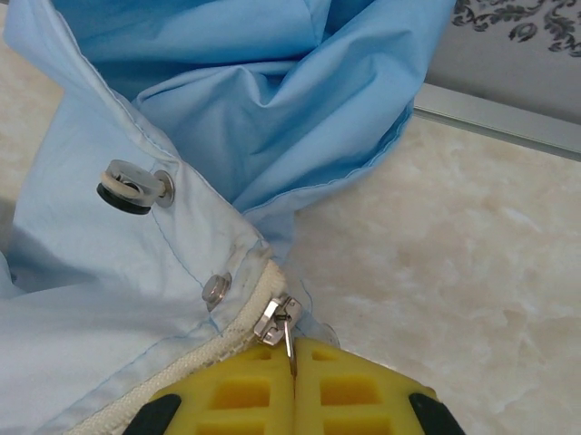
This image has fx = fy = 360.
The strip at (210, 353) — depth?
8.4 centimeters.

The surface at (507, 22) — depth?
20.3 centimeters.

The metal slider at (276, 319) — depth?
8.4 centimeters.

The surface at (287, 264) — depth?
22.5 centimeters.

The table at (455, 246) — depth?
23.0 centimeters.

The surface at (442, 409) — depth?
6.0 centimeters.

